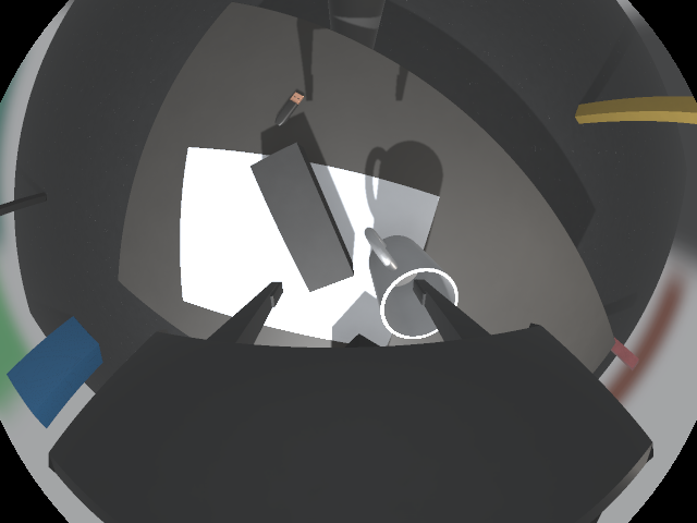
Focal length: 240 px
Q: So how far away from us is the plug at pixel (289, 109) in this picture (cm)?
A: 23.6
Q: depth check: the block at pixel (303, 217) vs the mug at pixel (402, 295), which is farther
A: mug
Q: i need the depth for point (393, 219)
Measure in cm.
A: 29.2
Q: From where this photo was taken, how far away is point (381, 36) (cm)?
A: 75.6
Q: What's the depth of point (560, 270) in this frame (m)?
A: 0.322
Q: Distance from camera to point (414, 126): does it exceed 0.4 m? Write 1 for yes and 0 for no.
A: 0
